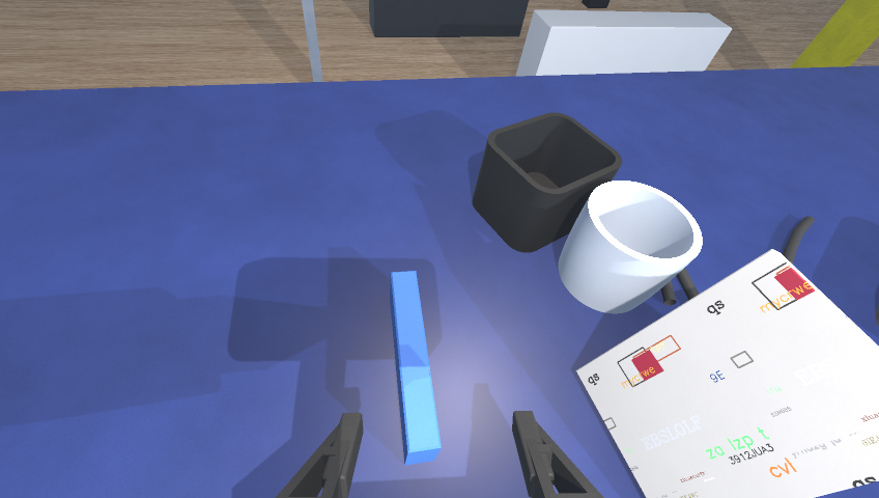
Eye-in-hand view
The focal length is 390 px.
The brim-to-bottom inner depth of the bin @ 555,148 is 0.049 m.
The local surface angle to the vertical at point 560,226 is 0°.
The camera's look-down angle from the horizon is 51°.
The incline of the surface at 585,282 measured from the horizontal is 86°.
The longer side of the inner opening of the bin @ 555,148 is 0.064 m.
